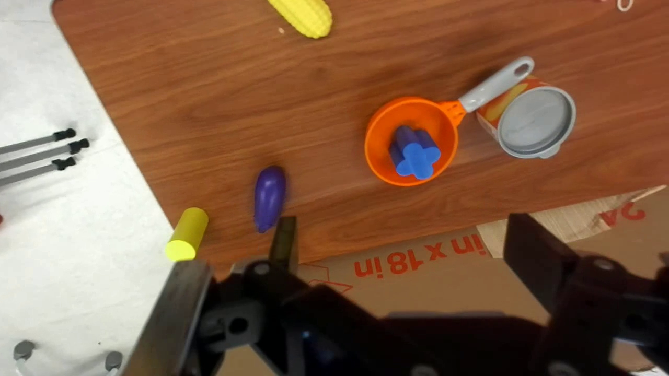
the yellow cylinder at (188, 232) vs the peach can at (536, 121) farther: yellow cylinder
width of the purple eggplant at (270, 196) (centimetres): 3.3
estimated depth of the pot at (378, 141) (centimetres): 40.8
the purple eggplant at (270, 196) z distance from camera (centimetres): 41.2
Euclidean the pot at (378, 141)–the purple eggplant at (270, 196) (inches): 5.1
